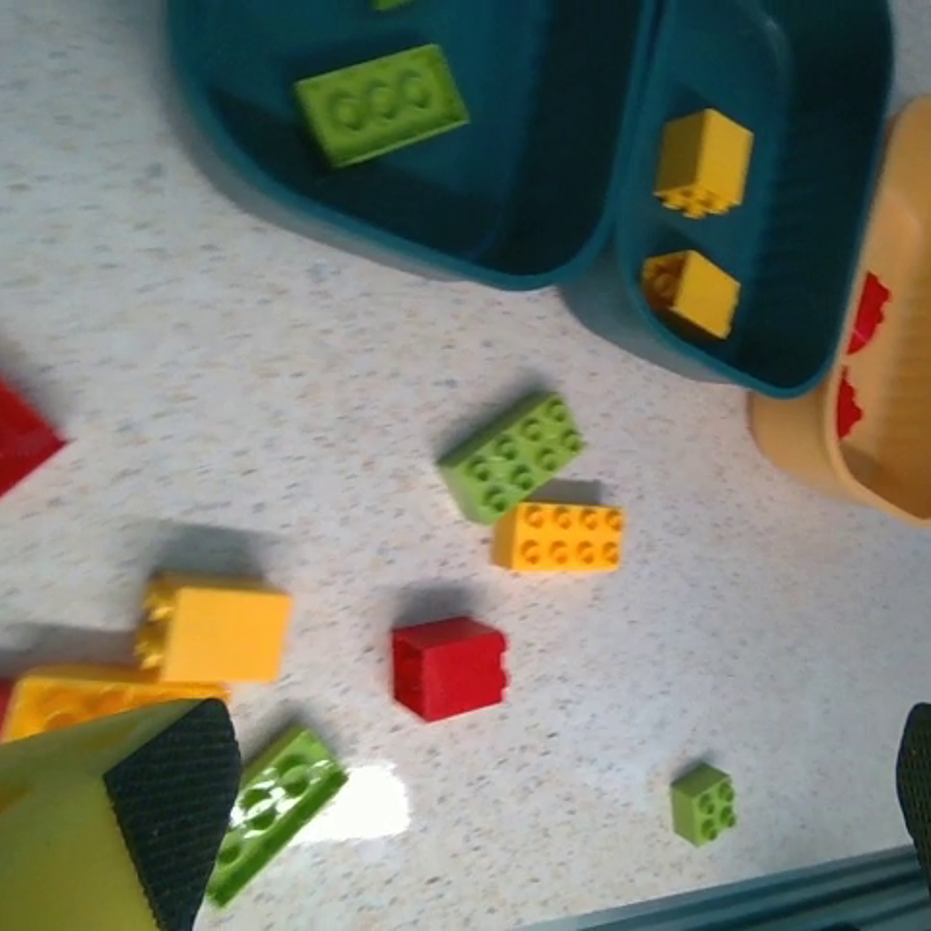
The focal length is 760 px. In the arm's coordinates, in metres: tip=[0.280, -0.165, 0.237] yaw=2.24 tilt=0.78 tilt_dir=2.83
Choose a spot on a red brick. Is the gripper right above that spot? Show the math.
Red brick: at (449, 670)
Going straight down, the gripper lands at: (169, 528)
Error right in the image ~ 0.096 m
Error up in the image ~ -0.063 m
Image right, in the arm's axes = (cos(yaw), sin(yaw)) = (cos(2.24), sin(2.24)) = (-0.620, 0.784)
Image up, in the arm's axes = (-sin(yaw), cos(yaw)) = (-0.784, -0.620)
Move = error right * image right + error up * image up = 0.096 * (-0.620, 0.784) + (-0.063) * (-0.784, -0.620) = (-0.010, 0.114) m
Goal = tip + move = (0.280, -0.165) + (-0.010, 0.114) = (0.270, -0.051) m
Length of the move = sqrt((-0.010)**2 + 0.114**2) = 0.114 m
Lined up (within 0.02 m)? 0.114 >= 0.02, so no
